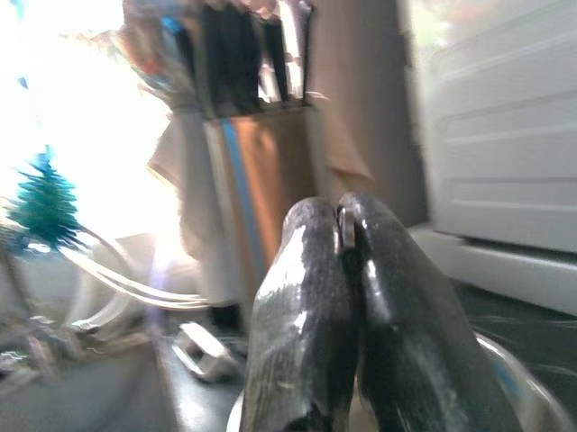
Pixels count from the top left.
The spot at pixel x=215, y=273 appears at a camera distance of 40.7 cm.
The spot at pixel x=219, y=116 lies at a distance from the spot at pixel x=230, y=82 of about 3.2 cm.
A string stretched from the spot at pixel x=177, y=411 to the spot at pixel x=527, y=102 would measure 43.6 cm.
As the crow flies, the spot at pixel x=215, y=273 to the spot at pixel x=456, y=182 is 32.3 cm.
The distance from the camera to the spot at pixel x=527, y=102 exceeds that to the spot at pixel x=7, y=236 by 5.2 cm.
